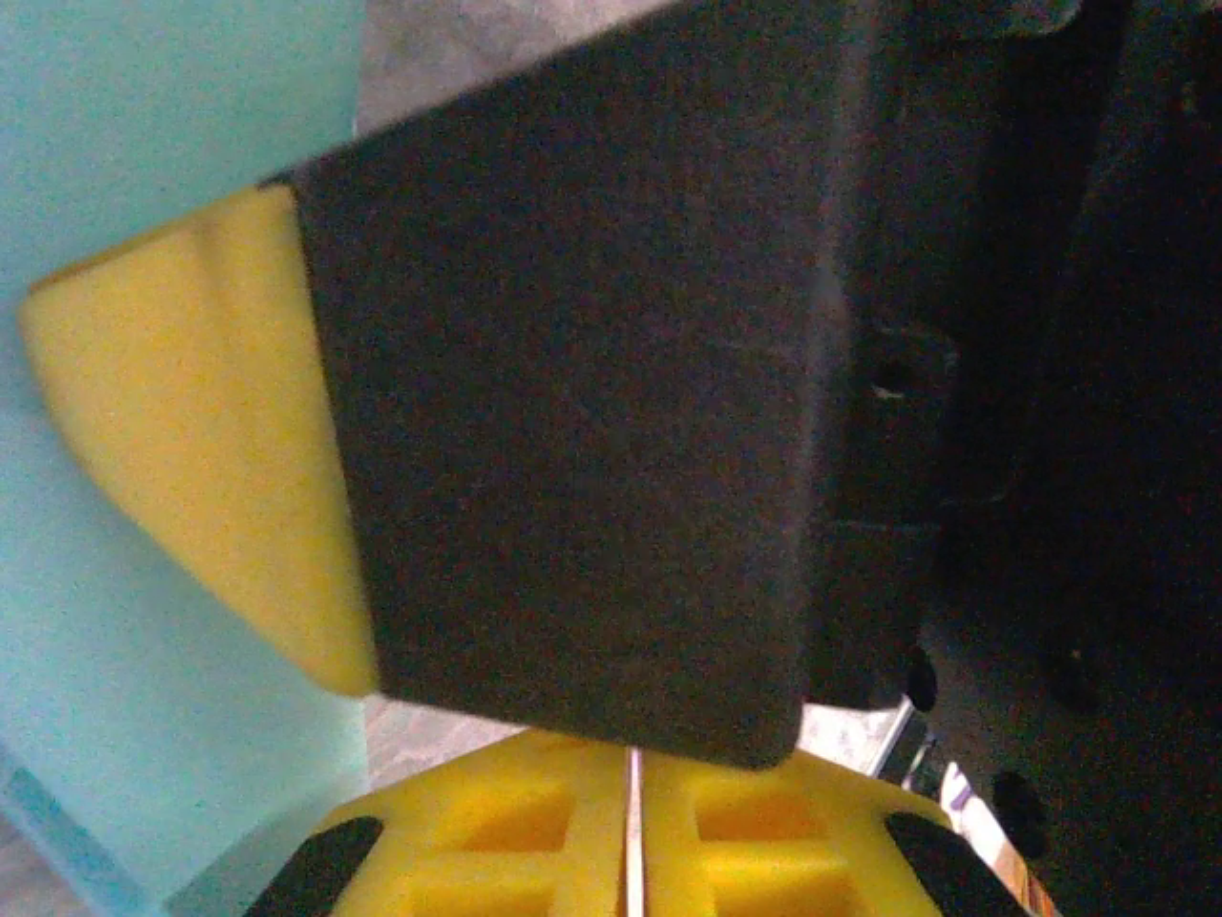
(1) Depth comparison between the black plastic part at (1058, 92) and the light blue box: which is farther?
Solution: The light blue box
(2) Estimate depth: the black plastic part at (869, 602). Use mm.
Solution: Around 62 mm
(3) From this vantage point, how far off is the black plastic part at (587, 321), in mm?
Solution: Around 43 mm
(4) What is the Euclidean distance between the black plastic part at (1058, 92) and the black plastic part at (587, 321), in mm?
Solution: Around 36 mm
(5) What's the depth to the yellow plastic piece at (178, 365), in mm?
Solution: Around 46 mm
